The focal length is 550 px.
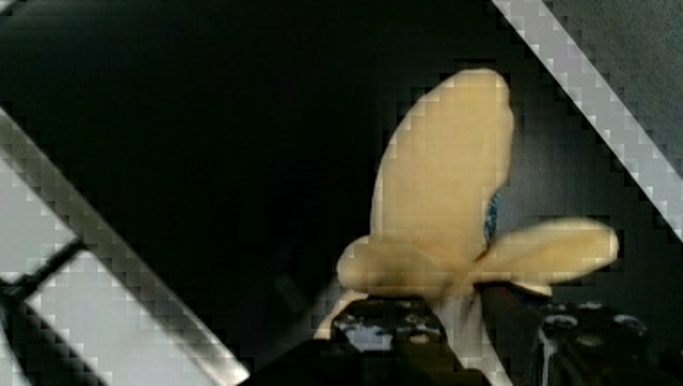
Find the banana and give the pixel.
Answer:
(445, 193)

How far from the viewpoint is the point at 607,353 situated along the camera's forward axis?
11.0 centimetres

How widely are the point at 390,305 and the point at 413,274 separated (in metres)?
0.01

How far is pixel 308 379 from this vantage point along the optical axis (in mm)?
98

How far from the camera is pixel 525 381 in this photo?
0.14 metres

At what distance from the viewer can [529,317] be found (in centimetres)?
13.8

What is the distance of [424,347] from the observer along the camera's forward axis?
11.0cm

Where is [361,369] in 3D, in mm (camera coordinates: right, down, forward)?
(4, 35, 108)

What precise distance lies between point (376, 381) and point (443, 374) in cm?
1.9

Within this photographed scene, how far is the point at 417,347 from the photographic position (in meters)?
0.11

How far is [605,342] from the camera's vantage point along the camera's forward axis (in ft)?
0.37

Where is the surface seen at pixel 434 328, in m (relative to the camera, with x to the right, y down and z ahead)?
(0.021, 0.030, 0.123)

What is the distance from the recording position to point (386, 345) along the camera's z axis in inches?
4.37
